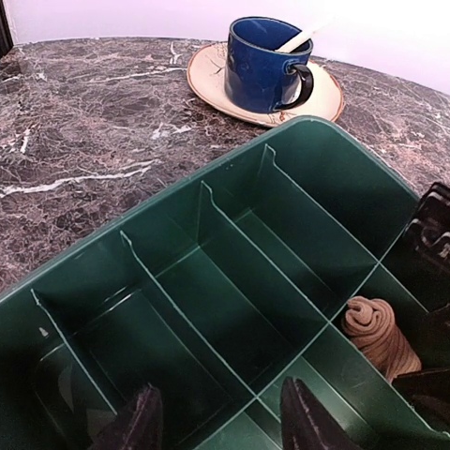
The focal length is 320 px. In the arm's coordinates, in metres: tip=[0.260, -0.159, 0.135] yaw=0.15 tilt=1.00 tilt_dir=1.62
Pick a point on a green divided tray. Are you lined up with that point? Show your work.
Green divided tray: pixel (210, 294)
Where the gripper would land if lowered straight down: (192, 404)
Gap right in the picture ≈ 0.013 m
Gap up in the picture ≈ 0.082 m
Picture right, in the arm's axes = (cos(yaw), sin(yaw)) = (cos(0.15), sin(0.15)) = (0.989, 0.149)
Picture up, in the arm's axes = (-sin(yaw), cos(yaw)) = (-0.149, 0.989)
Move = gap right × picture right + gap up × picture up = 0.013 × (0.989, 0.149) + 0.082 × (-0.149, 0.989) = (0.001, 0.083) m
Goal = tip + move = (0.260, -0.159) + (0.001, 0.083) = (0.261, -0.076) m
Distance to move = √(0.001² + 0.083²) = 0.083 m
Lined up (within 0.02 m)? 0.083 ≥ 0.02, so no
